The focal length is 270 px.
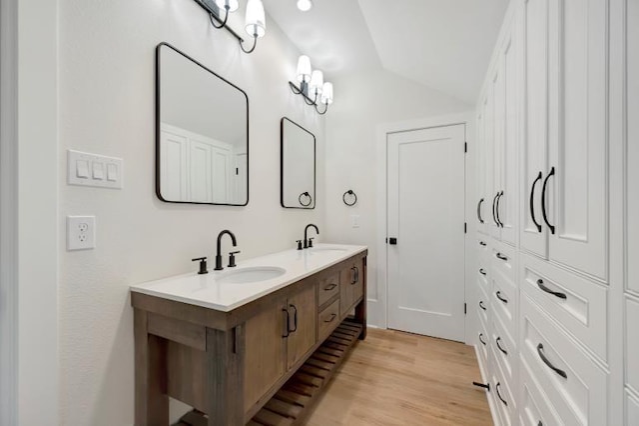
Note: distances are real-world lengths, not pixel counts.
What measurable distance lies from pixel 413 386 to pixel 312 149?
7.12 ft

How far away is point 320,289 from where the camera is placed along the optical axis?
1.62 m

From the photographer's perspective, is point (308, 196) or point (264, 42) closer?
point (264, 42)

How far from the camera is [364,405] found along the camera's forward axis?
1.67 meters

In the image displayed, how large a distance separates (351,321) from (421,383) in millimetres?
873

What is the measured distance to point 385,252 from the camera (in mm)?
2773

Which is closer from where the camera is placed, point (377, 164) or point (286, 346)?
point (286, 346)

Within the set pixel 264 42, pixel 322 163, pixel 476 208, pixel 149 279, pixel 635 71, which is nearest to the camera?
pixel 635 71

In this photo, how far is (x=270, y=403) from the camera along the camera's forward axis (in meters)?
1.49

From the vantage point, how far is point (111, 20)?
108 cm

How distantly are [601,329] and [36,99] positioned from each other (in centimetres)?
166

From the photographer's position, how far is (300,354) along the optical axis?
1.40 meters

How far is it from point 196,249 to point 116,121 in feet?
2.25

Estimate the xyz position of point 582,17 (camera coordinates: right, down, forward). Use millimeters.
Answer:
(658, -488, 671)

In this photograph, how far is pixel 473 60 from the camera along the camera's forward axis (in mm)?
1841

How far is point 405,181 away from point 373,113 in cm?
80

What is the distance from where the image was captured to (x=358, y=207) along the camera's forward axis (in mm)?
2883

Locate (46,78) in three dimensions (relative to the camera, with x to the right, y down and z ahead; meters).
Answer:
(-0.90, -0.44, 0.88)

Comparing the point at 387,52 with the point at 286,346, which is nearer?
the point at 286,346

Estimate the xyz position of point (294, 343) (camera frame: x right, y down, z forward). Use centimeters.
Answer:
(-13, 65, 133)

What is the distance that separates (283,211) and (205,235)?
0.83 meters

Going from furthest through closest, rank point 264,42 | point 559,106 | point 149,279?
1. point 264,42
2. point 149,279
3. point 559,106

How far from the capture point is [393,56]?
7.68 feet
